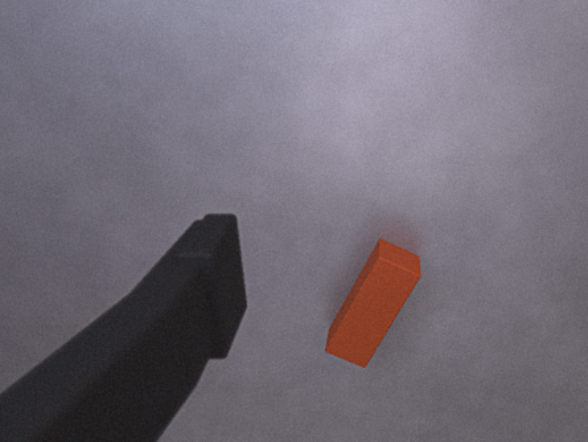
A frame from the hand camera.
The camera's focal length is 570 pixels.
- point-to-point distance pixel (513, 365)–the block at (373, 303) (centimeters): 11.6
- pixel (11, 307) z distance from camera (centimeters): 40.8
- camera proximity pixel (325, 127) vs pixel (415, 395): pixel (325, 127)
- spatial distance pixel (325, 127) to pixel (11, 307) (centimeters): 23.8
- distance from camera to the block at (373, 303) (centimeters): 33.7
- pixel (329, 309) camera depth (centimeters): 37.3
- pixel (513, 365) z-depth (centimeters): 37.0
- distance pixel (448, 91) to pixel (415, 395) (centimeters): 21.0
